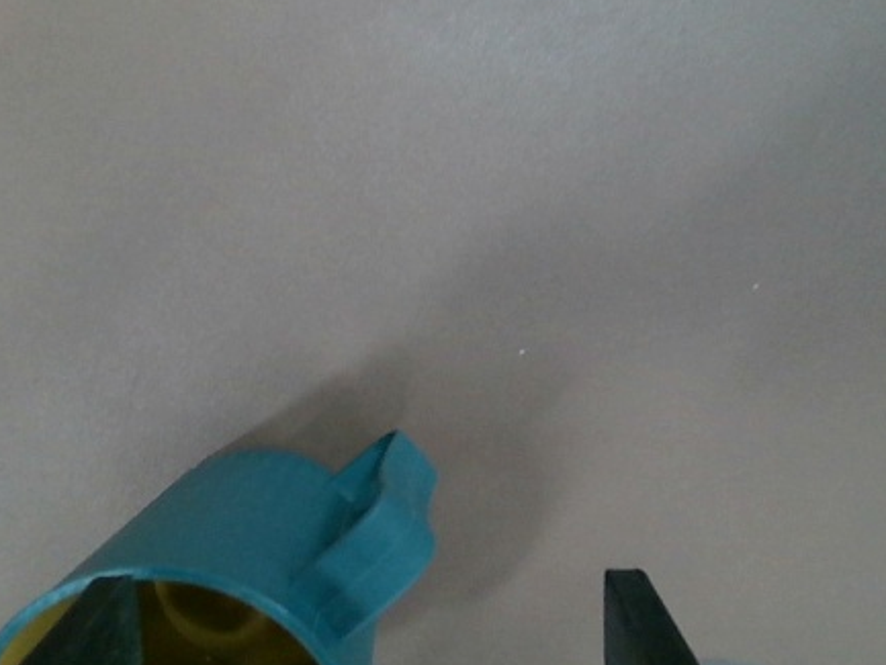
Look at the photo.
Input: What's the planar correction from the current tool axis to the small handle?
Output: left 0.1 centimetres, then up 0.3 centimetres
